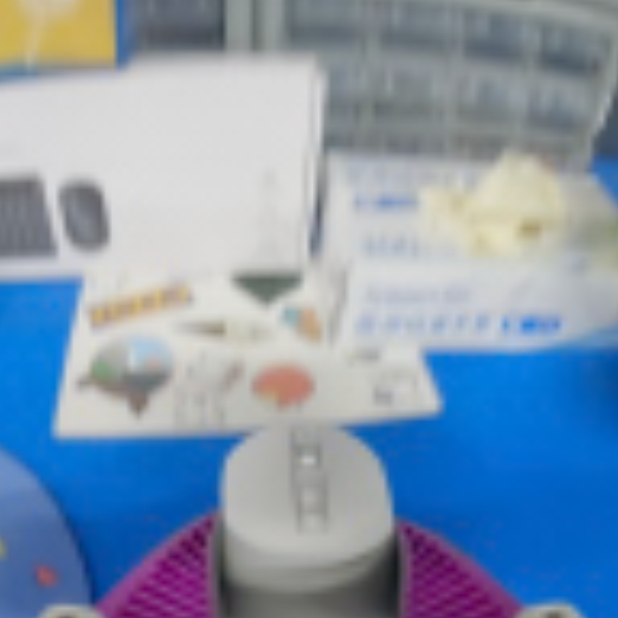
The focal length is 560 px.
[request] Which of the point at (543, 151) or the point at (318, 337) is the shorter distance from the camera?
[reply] the point at (318, 337)
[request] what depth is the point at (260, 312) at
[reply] 34.7 cm
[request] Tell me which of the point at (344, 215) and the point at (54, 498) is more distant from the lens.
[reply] the point at (344, 215)
